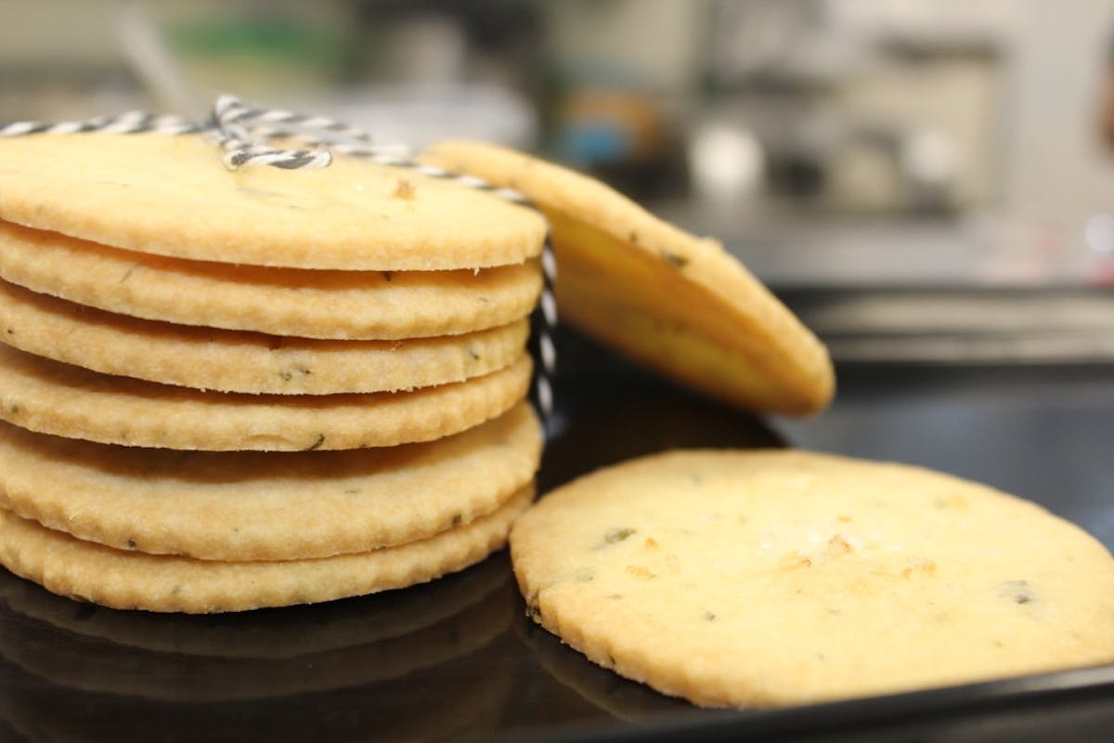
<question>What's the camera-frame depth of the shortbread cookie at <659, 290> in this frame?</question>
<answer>~20.3 centimetres</answer>
